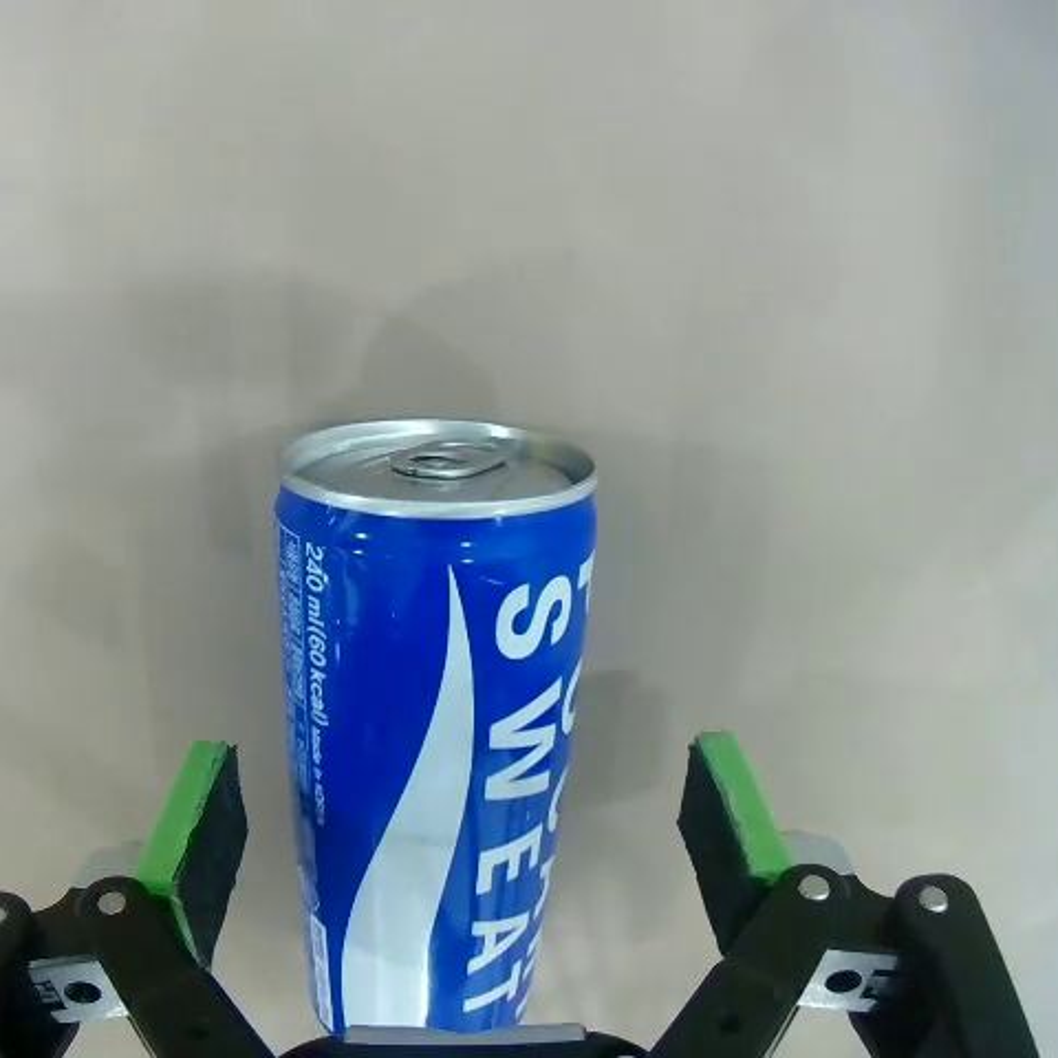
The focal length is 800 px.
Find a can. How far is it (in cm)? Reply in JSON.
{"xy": [433, 534], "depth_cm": 10.3}
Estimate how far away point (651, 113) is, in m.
0.12
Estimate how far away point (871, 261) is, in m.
0.13
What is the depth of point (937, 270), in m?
0.12
